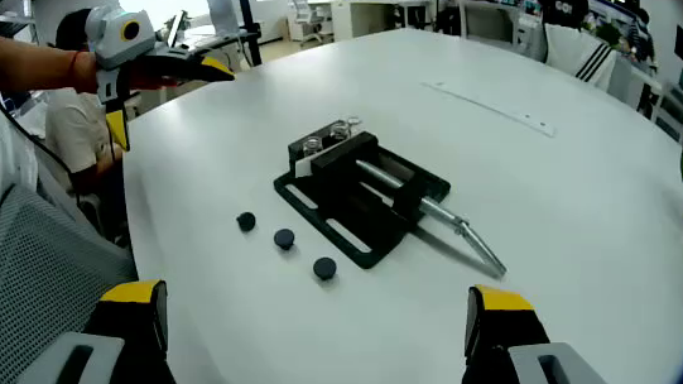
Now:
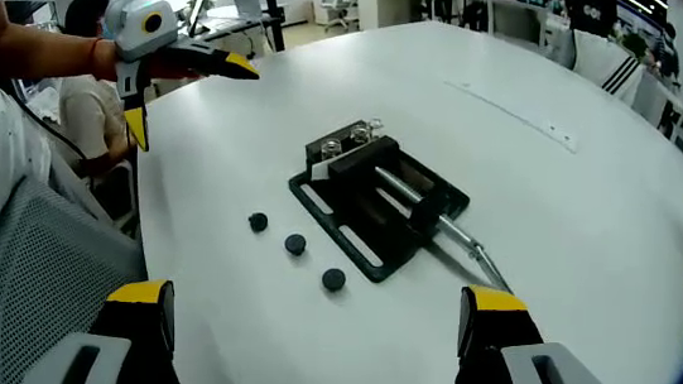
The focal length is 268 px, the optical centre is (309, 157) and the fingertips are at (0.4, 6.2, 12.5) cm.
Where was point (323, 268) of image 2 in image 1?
[313, 258]
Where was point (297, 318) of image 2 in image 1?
[291, 310]
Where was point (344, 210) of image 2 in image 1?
[328, 204]
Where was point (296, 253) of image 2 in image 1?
[285, 247]
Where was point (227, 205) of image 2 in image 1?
[214, 207]
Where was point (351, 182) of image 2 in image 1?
[333, 177]
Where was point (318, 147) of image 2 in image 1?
[300, 145]
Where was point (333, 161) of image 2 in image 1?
[316, 157]
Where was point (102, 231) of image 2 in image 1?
[92, 240]
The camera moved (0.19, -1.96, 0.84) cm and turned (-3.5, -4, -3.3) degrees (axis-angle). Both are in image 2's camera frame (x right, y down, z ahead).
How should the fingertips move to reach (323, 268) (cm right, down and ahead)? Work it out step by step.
Same point in image 1: (313, 258)
Lens distortion: small
With the camera's turn undone = (313, 258) rotated by (3.5, 4, 3.3) degrees = (326, 241)
Disparity in y = 241 - 268 = -27 px
Pixels from centre = 241 - 157 = 84 px
Depth = (focal length * move down - pixels from centre * move ahead) / disparity = (268 * (-1.96) - 84 * 0.84) / (-27) = (-525.28 - 70.56) / (-27) = -595.84 / (-27) = 22.1 cm
Right of the camera ≈ 1.3 cm
Down from the camera ≈ 9.7 cm
Offset = (right, down, depth) - fingertips = (1.3, 9.7, 22.1) - (0.4, 6.2, 12.5) = (0.9, 3.5, 9.6) cm
Between the fingers? no
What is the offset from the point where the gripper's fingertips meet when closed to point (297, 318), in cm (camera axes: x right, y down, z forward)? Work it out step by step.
Same point in image 1: (291, 310)
Lens distortion: too large to triangulate
Depth ≈ 18.1 cm
Right of the camera ≈ -0.9 cm
Down from the camera ≈ 12.5 cm
Offset = (right, down, depth) - fingertips = (-0.9, 12.5, 18.1) - (0.4, 6.2, 12.5) = (-1.3, 6.3, 5.6) cm
Between the fingers? no
